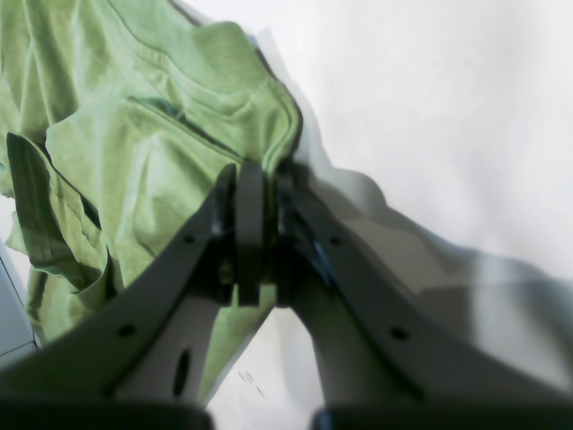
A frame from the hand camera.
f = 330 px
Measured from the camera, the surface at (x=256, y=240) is 9 cm away.
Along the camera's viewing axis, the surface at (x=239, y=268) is 9 cm out.
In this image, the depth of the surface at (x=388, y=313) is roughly 6 cm.
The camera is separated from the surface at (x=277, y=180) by 11 cm.
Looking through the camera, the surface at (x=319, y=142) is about 11 cm away.
